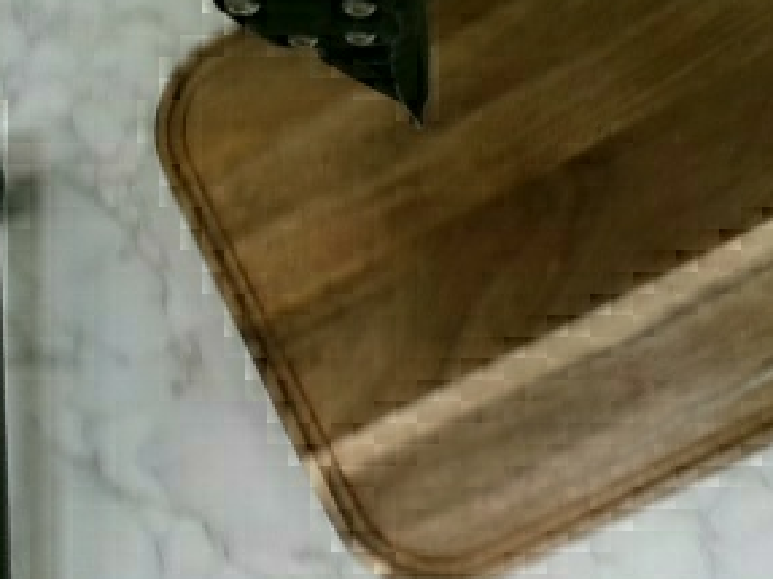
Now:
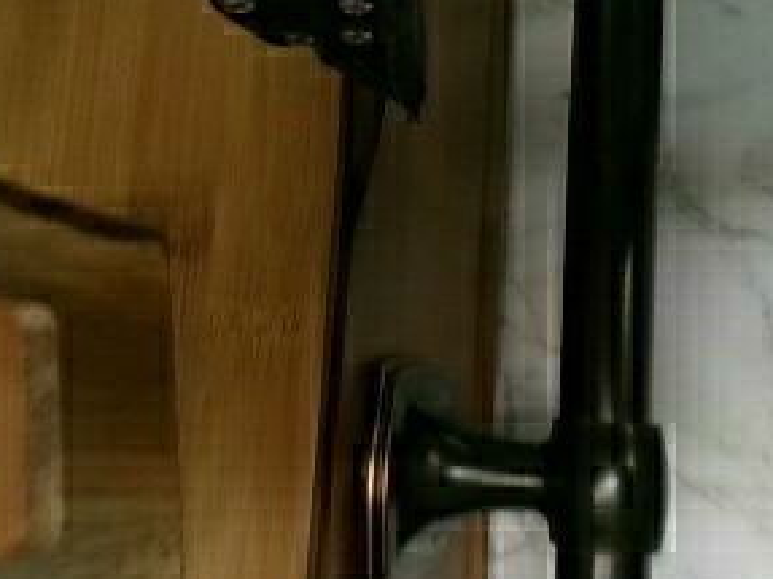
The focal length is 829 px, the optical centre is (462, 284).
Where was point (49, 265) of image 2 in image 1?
out of view
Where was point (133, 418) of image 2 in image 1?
out of view
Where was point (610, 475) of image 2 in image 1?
out of view
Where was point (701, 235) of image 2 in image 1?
[120, 509]
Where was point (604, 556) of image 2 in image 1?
out of view
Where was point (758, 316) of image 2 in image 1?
[155, 558]
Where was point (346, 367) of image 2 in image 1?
out of view
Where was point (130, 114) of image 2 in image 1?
out of view
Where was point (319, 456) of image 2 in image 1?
out of view
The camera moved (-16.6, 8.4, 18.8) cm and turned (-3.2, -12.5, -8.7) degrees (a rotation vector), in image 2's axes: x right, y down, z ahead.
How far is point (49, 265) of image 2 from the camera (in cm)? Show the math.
In image 1: out of view, so can't triangulate
Depth by eye ≈ 14.4 cm
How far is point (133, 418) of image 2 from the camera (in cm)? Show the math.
In image 1: out of view, so can't triangulate
Depth by eye ≈ 15.6 cm
